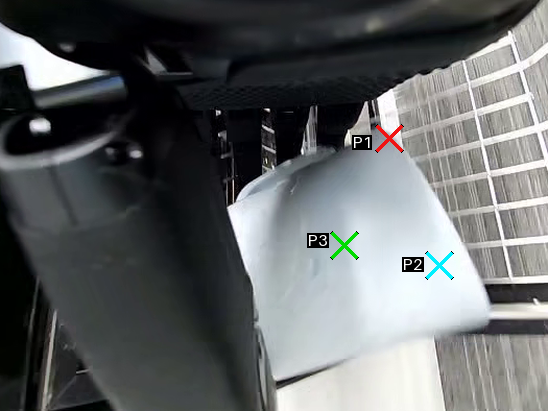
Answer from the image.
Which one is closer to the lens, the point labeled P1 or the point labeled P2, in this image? the point labeled P2
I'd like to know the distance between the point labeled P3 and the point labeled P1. around 4.5 cm
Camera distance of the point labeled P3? around 9.9 cm
